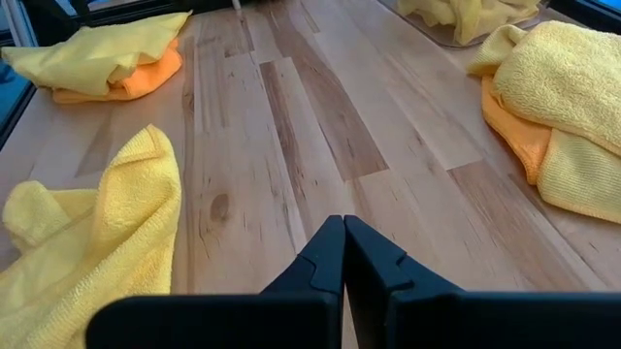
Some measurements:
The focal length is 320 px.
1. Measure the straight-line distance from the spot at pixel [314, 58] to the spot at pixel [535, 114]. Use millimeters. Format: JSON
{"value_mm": 263}
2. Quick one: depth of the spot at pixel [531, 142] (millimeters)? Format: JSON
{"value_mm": 258}
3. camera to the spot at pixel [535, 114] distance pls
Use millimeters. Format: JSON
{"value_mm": 264}
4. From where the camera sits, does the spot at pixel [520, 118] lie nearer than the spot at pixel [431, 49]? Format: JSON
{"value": true}
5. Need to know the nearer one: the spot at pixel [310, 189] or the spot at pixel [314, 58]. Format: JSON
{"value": "spot at pixel [310, 189]"}
